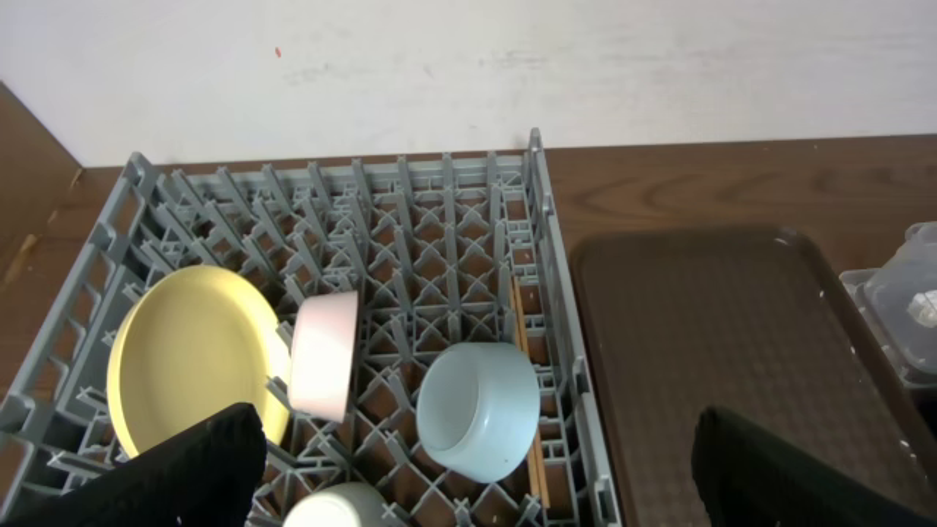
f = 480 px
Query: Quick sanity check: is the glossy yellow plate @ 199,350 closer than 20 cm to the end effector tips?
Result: nope
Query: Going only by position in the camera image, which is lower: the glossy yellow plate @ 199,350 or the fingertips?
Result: the fingertips
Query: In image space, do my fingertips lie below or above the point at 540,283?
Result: below
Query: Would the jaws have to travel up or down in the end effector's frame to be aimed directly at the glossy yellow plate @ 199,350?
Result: down
